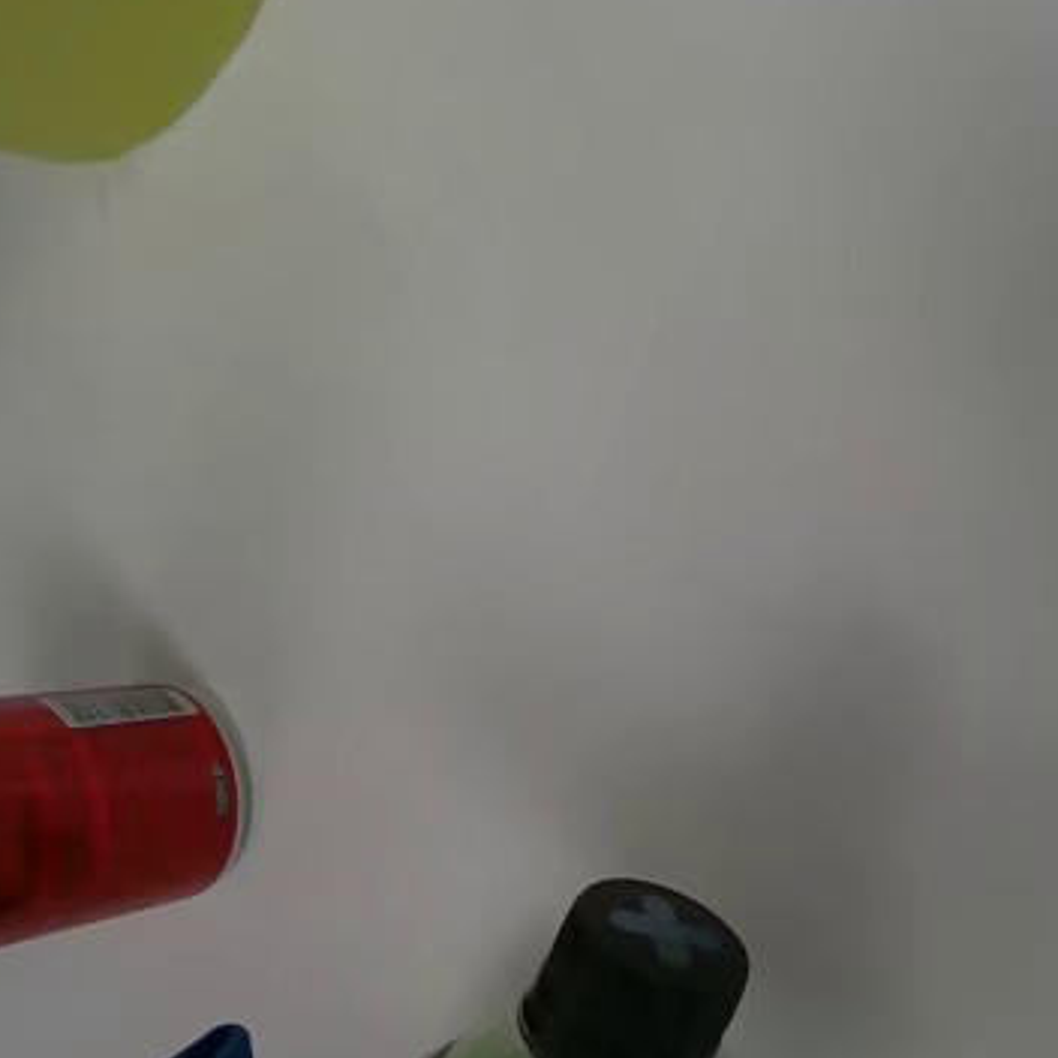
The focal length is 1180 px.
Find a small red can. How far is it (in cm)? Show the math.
Location: (100, 810)
Opposite edges: (97, 693), (111, 918)
Size in the image = √((111 − 97)² + (918 − 693)²) = 225 px
True size ≈ 5.0 cm
Depth = focal length × true size / size in the image = 1180 × 5.0 / 225 = 26.2 cm
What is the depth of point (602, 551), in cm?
22.1
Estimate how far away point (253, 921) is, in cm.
28.0
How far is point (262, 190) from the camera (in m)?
0.261
